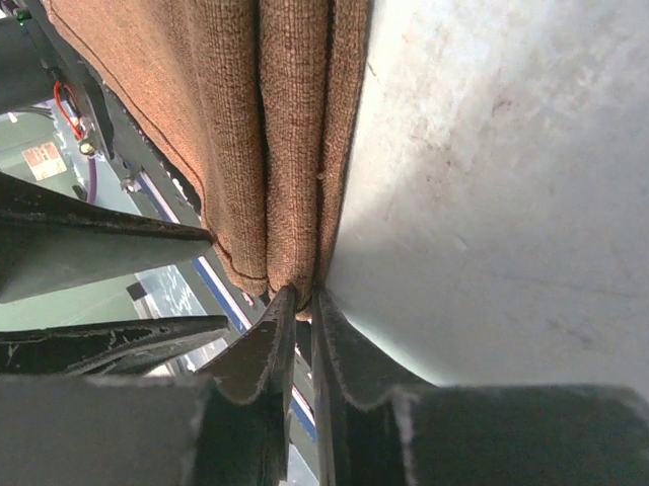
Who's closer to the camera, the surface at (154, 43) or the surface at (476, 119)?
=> the surface at (476, 119)
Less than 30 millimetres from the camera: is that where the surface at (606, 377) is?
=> nope
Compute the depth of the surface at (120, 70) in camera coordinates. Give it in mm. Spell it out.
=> two hundred six millimetres
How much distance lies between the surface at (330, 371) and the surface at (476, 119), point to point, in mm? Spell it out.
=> fifty millimetres
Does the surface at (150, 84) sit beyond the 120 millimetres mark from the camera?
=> yep
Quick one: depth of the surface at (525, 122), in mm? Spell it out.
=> sixty-four millimetres
